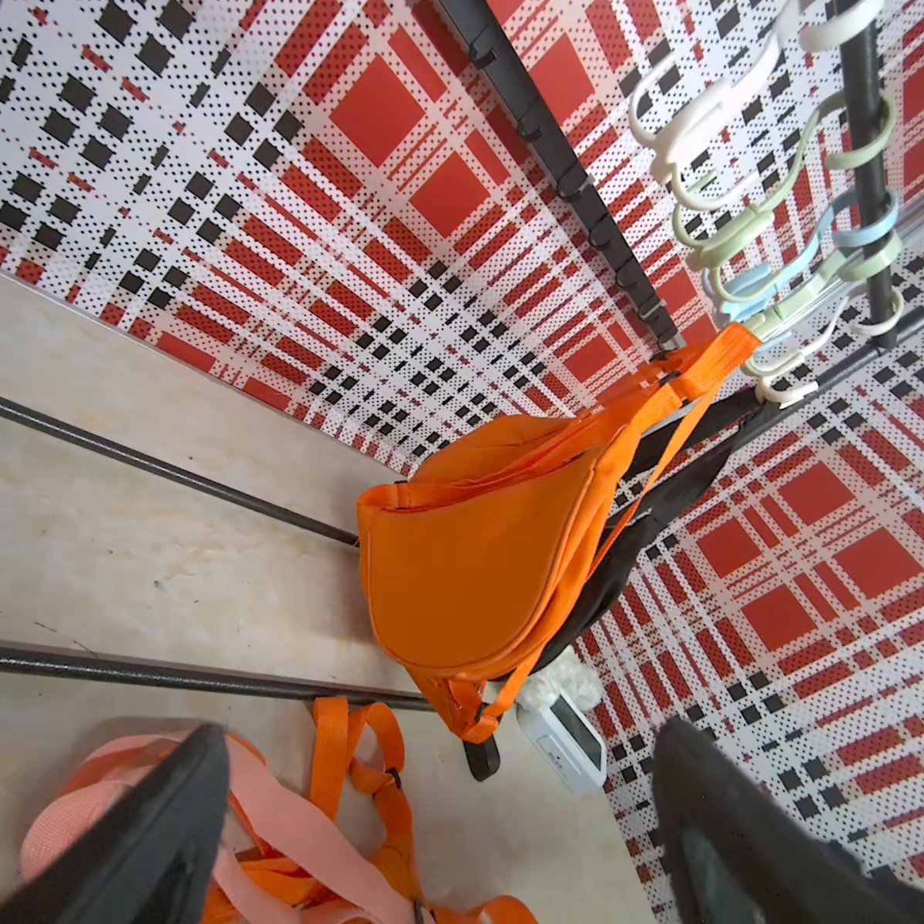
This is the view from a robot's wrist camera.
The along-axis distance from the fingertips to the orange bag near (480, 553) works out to 29.8 cm.
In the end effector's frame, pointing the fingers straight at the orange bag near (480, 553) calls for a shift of 3.5 cm right and 18.1 cm down.
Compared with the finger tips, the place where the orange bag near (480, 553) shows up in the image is higher.
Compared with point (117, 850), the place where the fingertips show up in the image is higher.
